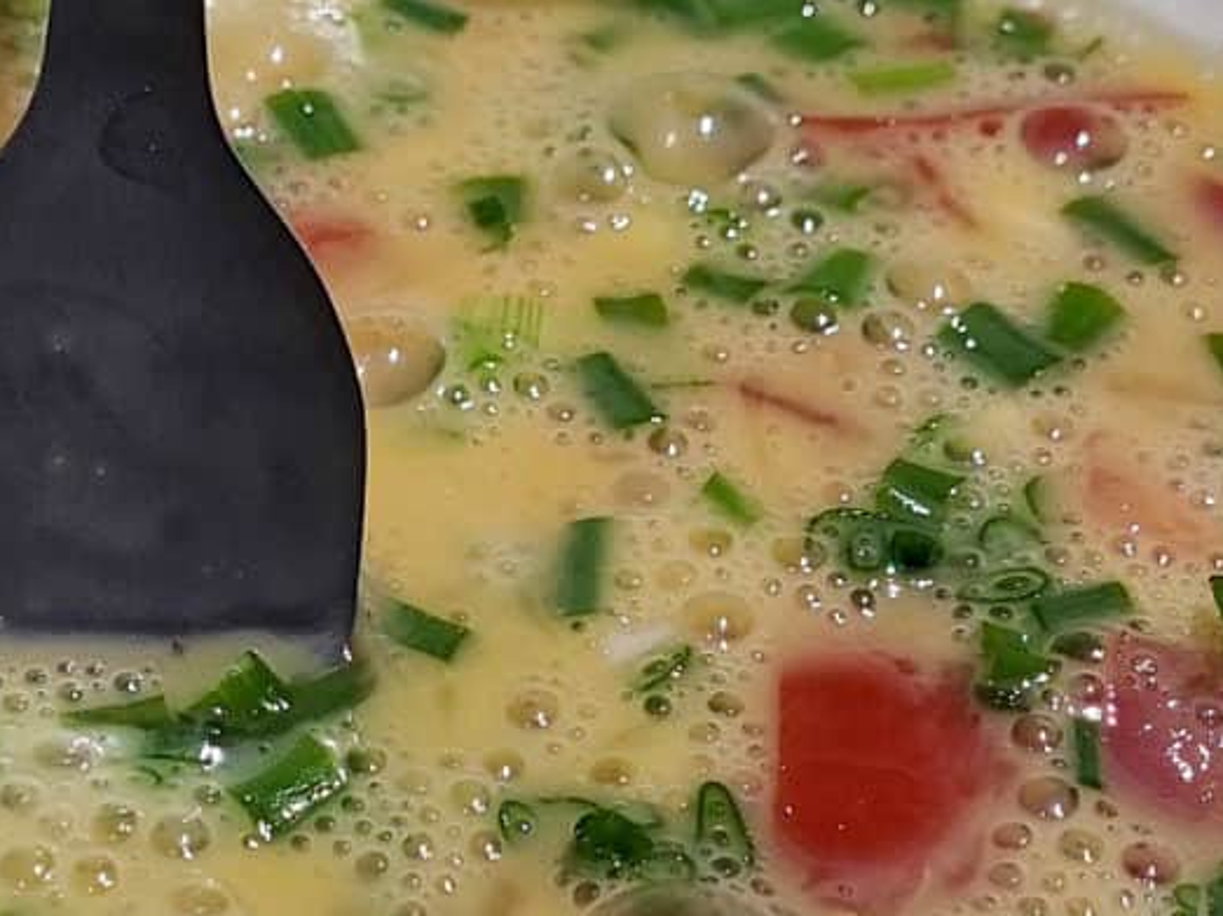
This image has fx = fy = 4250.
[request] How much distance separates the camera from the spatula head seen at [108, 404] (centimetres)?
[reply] 41.7 centimetres from the camera.
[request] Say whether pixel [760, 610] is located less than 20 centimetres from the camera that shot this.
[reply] No
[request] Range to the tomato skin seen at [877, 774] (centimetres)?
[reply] About 41.6 centimetres from the camera.
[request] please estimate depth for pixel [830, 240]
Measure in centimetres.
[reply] 47.5 centimetres.
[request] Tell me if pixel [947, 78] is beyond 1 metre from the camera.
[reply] No
